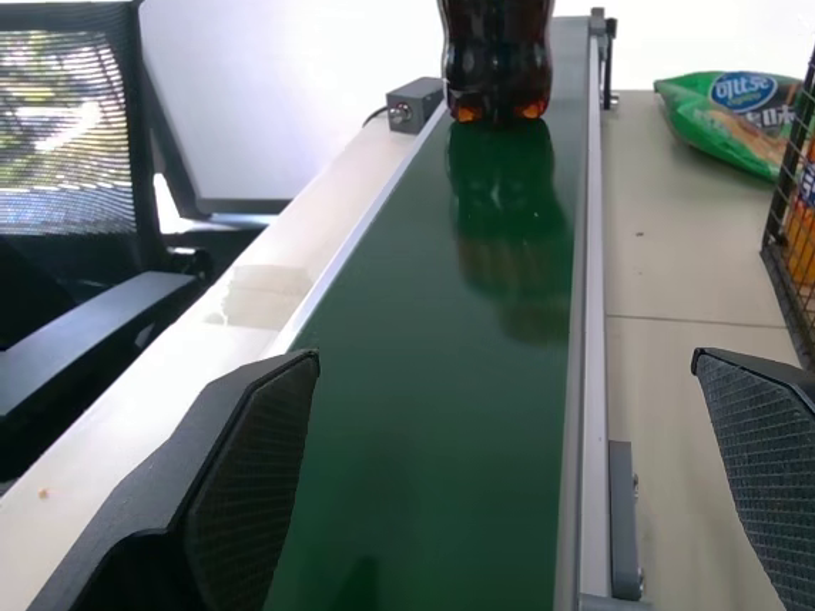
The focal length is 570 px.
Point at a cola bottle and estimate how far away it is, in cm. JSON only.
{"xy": [495, 40], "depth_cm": 27.8}
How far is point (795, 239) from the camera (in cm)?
26.9
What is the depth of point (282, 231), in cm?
37.3
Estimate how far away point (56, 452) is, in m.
0.229
